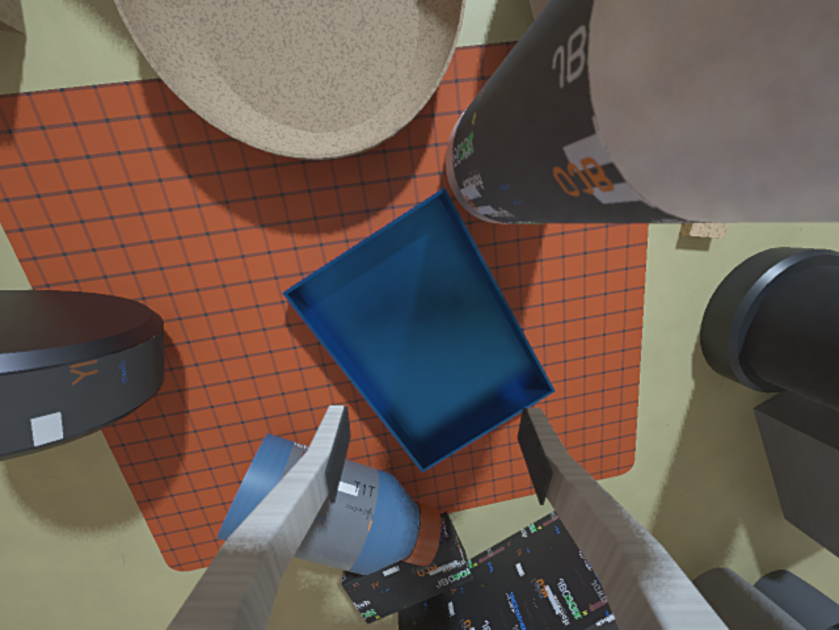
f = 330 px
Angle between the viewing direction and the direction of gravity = 17°
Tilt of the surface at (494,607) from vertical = 0°
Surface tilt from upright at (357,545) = 75°
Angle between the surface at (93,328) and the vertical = 0°
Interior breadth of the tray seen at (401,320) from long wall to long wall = 9 cm
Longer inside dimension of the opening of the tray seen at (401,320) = 12 cm
